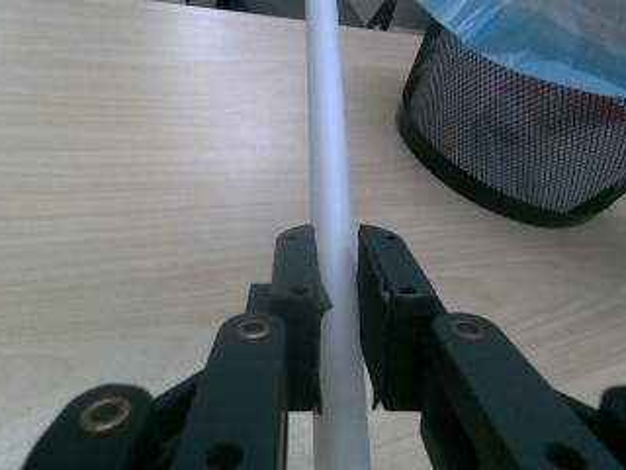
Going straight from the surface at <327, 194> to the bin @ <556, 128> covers 0.219 m.
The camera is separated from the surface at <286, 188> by 0.264 m.
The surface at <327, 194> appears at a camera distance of 0.112 m.
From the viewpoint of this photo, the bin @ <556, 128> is 0.265 m away.
